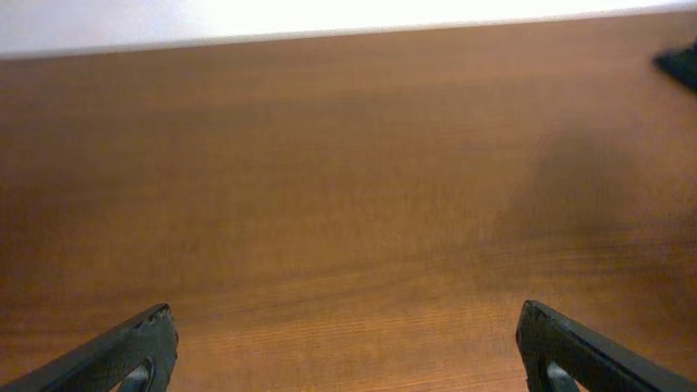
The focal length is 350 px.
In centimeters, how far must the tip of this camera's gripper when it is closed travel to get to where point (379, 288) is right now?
21.1

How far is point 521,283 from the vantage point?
0.990ft

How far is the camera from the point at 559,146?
1.303 ft

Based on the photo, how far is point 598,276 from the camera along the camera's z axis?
305mm

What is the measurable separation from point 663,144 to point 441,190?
271 mm

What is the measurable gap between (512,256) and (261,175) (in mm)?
258

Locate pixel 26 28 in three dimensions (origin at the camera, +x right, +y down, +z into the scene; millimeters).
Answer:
(-440, -229, 478)

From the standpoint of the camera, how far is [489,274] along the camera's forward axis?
306mm

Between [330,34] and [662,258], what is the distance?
48.5cm

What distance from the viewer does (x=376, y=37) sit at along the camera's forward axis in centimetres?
52.6

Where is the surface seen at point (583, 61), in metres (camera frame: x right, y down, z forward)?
(0.327, -0.190, 0.491)

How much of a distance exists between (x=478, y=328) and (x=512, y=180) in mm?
165

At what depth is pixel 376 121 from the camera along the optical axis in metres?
0.422

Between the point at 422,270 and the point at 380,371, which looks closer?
the point at 380,371

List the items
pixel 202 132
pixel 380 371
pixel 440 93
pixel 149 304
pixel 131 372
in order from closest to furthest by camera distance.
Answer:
pixel 131 372 < pixel 380 371 < pixel 149 304 < pixel 202 132 < pixel 440 93

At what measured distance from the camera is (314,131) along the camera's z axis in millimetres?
413

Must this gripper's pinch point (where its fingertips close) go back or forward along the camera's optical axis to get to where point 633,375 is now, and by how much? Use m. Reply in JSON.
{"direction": "back", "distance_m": 0.036}

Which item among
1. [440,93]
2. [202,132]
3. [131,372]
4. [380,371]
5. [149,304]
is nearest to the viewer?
[131,372]

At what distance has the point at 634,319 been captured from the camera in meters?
0.283

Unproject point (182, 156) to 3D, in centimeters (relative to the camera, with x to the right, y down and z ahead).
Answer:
(-18.7, -4.5, 39.3)

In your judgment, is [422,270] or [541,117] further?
[541,117]

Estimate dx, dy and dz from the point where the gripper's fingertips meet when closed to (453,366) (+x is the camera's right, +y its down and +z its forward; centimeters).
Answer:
(7.8, 9.4, 16.9)

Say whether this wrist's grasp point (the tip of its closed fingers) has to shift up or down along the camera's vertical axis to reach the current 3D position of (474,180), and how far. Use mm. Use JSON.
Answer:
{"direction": "up", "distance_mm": 51}

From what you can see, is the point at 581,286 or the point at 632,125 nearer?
the point at 581,286

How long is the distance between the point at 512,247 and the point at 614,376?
0.279m

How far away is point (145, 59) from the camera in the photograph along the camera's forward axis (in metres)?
0.502

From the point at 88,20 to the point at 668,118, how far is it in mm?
759
